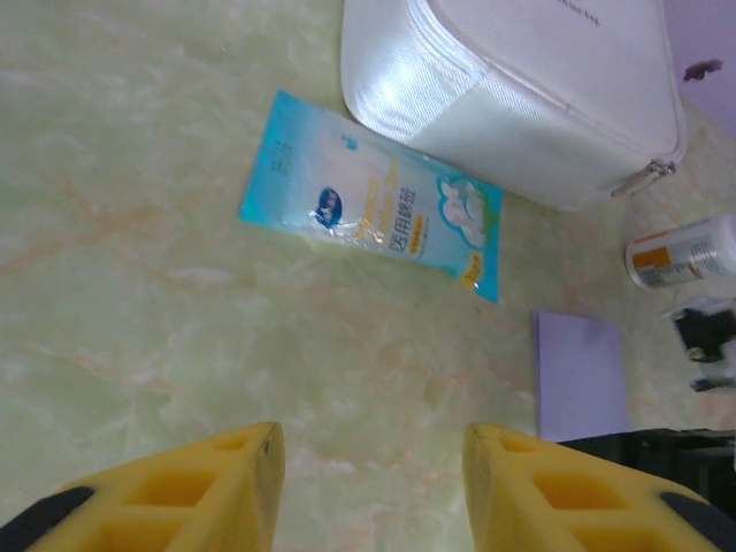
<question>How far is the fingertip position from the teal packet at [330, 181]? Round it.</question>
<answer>Distance is 8 inches.</answer>
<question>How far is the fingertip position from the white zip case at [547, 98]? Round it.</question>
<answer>Distance is 10 inches.</answer>
